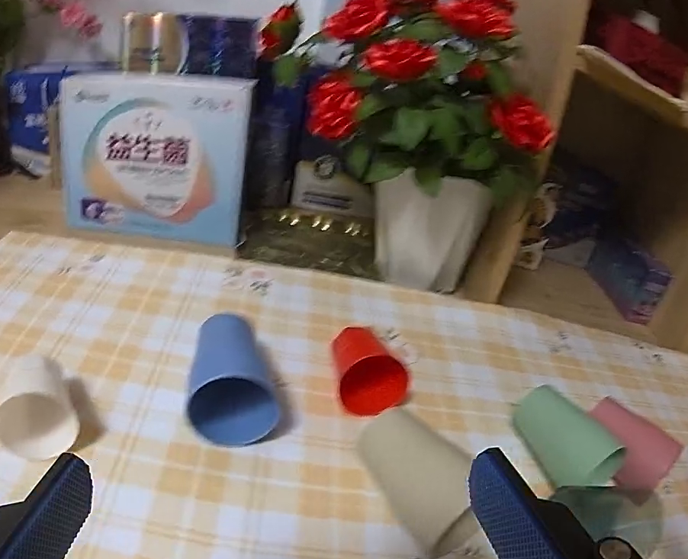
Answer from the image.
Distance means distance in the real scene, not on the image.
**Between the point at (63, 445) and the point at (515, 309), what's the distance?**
0.574 meters

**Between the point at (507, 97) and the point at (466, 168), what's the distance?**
0.092 meters

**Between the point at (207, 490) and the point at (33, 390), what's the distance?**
0.144 meters

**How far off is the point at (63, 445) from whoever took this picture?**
0.287 meters

